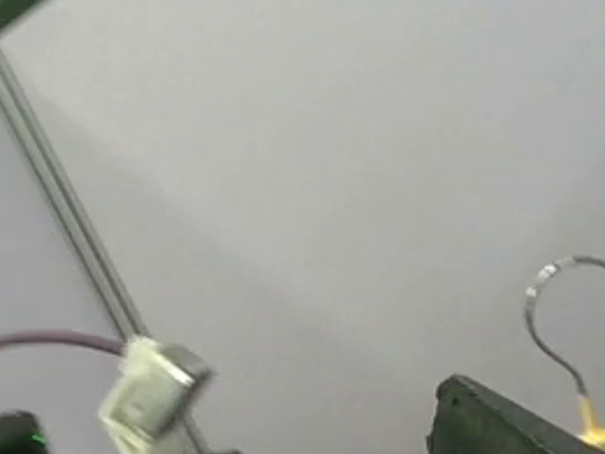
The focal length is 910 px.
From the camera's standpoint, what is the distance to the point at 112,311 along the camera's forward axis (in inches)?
48.88

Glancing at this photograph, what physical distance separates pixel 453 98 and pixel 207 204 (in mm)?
343

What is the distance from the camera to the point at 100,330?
1.23m

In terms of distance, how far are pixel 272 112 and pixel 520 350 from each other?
0.36 metres

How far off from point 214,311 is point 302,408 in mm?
167

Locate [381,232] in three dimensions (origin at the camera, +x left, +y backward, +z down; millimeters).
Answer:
(-81, -992, 7)

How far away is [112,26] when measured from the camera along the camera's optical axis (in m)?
1.07

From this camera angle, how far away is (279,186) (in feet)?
3.40

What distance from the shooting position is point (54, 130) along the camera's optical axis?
3.896 feet

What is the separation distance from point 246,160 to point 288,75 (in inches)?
4.74

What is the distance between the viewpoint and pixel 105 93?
1.12 meters

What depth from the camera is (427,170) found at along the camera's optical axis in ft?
3.07

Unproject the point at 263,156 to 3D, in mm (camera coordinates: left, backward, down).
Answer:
(47, -1029, -78)

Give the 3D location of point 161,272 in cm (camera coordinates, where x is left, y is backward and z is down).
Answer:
(18.8, -118.8, 6.0)

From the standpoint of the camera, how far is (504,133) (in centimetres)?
88.2

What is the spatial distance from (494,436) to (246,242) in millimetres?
977

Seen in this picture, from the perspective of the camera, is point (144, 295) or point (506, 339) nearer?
point (506, 339)

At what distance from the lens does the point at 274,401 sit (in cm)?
117.5

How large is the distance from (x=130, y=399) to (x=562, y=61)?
55.5 centimetres
